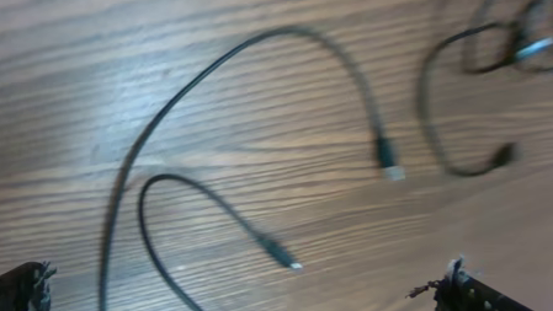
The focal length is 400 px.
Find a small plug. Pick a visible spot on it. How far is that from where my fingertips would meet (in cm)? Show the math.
Where the fingertips would meet: at (244, 288), depth ≈ 9.5 cm
Small plug: at (386, 154), depth ≈ 36.6 cm
Ahead = object depth - fingertip depth = 36.6 - 9.5 = 27.1 cm
Right of the fingertips ≈ 12.7 cm
Down from the fingertips ≈ -2.7 cm
Distance = sqrt(ahead^2 + right^2 + down^2) = sqrt(27.1^2 + 12.7^2 + (-2.7)^2) = 30.0 cm
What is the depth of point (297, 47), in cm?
32.8
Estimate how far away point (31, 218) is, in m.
0.256
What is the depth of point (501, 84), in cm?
42.8
